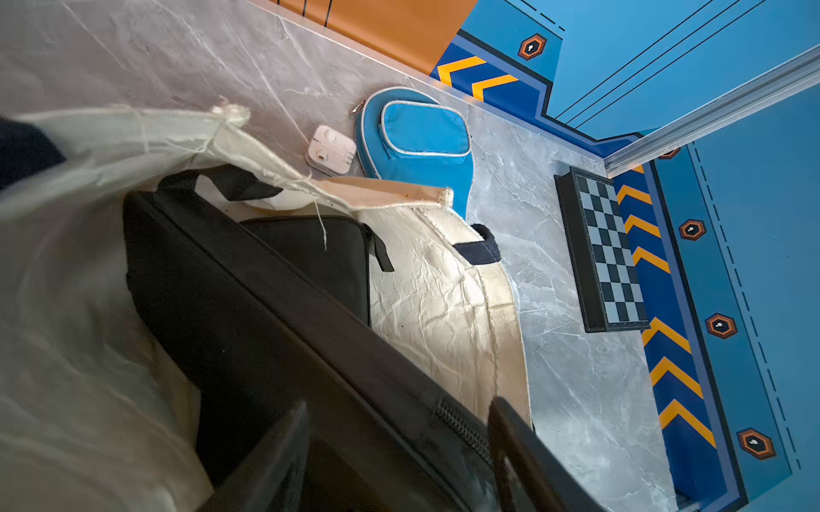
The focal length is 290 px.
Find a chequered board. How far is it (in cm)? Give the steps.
Position in the image: (625, 308)
Edge pixels: (595, 176), (628, 323)
Apparent size = sqrt((628 - 595)^2 + (323 - 176)^2) = 151 px
Physical size: about 30.1 cm
Distance = focal length * physical size / apparent size = 290 * 30.1 / 151 = 57.8 cm
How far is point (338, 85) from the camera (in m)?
0.436
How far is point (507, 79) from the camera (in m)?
0.576
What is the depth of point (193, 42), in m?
0.355
